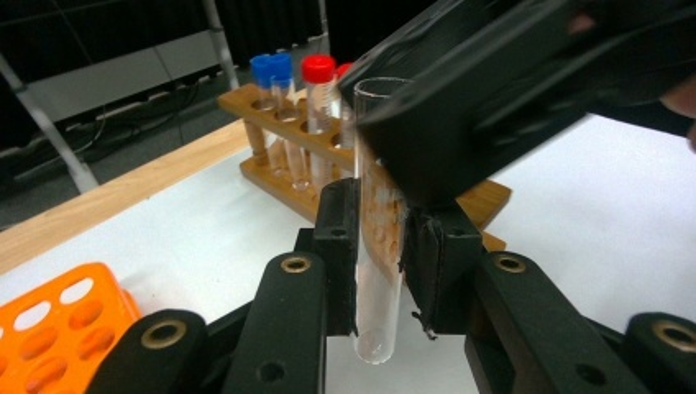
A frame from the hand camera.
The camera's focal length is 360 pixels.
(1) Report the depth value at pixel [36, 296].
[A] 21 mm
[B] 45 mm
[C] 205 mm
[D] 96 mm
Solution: C
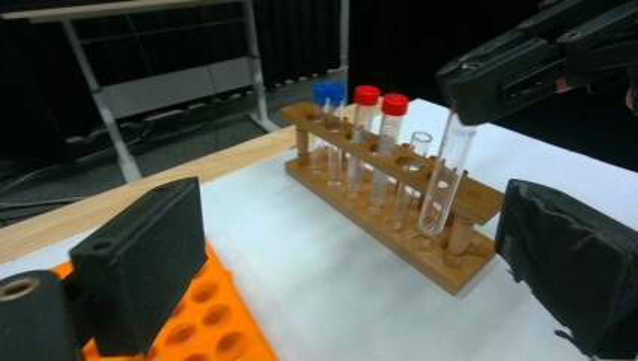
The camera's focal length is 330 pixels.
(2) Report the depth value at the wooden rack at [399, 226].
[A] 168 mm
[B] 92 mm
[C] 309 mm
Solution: C
